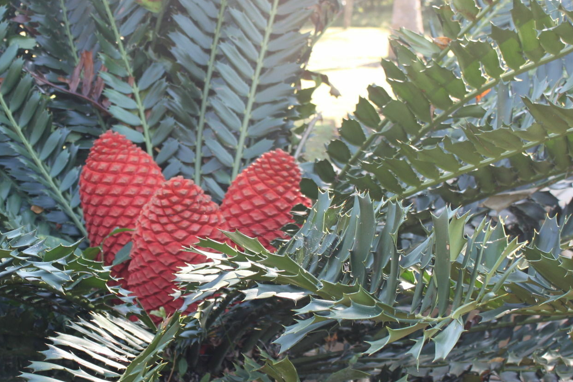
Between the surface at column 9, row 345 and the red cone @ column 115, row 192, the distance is 0.41 meters.
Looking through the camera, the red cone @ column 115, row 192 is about 2.16 meters away.
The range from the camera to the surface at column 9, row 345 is 2.12 meters.
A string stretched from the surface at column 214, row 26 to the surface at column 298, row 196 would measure 0.45 meters.
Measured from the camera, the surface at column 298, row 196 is 2.17 meters away.
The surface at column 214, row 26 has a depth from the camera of 2.27 meters.
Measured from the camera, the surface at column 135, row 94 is 2.27 meters away.
